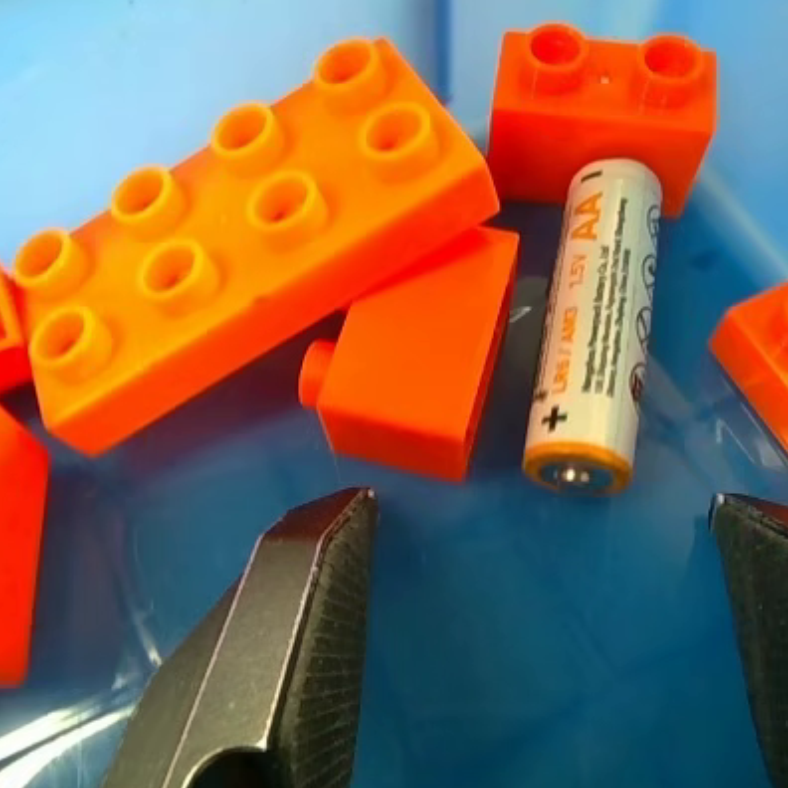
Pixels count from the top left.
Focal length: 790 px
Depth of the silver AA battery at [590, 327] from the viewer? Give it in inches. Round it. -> 4 in
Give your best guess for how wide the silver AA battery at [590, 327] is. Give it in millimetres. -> 14 mm
